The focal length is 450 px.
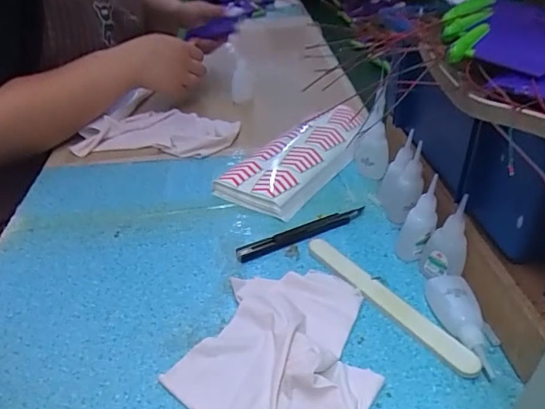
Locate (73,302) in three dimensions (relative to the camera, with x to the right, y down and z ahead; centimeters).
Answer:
(-17.2, 8.4, 38.7)

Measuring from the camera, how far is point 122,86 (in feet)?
2.223

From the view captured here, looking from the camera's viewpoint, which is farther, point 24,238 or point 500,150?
point 24,238

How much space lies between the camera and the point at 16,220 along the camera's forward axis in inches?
18.63

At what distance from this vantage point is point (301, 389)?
310 mm

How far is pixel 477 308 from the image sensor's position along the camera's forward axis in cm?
35.6

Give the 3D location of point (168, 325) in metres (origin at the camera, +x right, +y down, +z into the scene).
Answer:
(-0.085, 0.098, 0.366)

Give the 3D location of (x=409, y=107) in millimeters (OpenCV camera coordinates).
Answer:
(137, -97, 452)

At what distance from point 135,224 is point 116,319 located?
12.4 centimetres

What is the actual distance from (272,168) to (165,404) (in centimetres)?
27.1

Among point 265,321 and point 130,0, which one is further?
point 130,0

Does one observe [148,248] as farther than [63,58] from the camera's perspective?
No

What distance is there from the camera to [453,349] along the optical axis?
1.097 feet

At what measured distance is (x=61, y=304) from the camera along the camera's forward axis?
1.262 ft

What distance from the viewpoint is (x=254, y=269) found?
1.356 feet

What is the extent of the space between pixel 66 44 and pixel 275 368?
1.656ft

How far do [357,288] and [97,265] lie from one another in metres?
0.241

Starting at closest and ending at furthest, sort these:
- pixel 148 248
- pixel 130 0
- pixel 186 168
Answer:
1. pixel 148 248
2. pixel 186 168
3. pixel 130 0

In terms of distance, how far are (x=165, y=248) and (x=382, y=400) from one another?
24.1 cm

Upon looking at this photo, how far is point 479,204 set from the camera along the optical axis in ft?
1.153

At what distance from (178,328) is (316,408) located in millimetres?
128

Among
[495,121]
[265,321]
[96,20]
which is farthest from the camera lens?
[96,20]

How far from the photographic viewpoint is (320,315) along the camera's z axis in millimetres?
367
